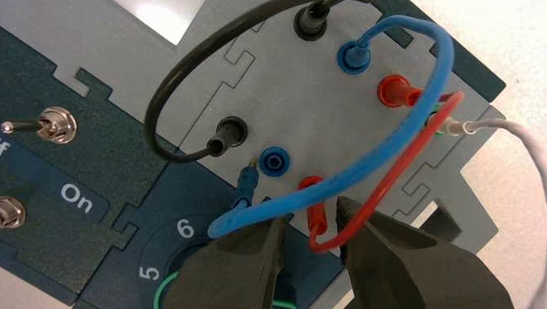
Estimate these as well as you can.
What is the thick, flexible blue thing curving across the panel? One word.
Cable
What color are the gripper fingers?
Dark gray or black
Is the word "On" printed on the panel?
Yes, "On" is printed in white on the panel.
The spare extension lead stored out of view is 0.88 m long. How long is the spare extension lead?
0.88 m
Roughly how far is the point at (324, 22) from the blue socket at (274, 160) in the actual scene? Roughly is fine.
The point at (324, 22) and the blue socket at (274, 160) sit about 6 centimetres from each other.
